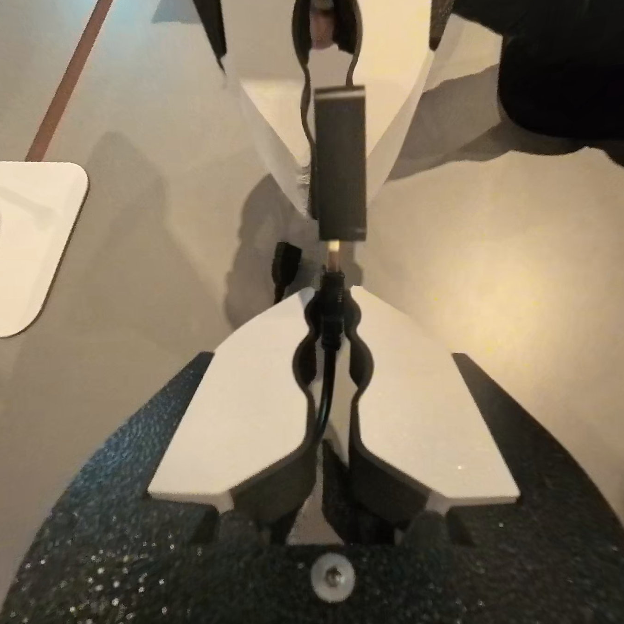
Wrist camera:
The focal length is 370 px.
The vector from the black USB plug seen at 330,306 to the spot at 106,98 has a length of 0.397 metres.
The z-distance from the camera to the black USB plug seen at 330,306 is 0.126 metres.
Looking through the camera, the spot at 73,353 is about 0.299 metres away.
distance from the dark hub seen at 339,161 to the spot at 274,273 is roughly 0.203 metres
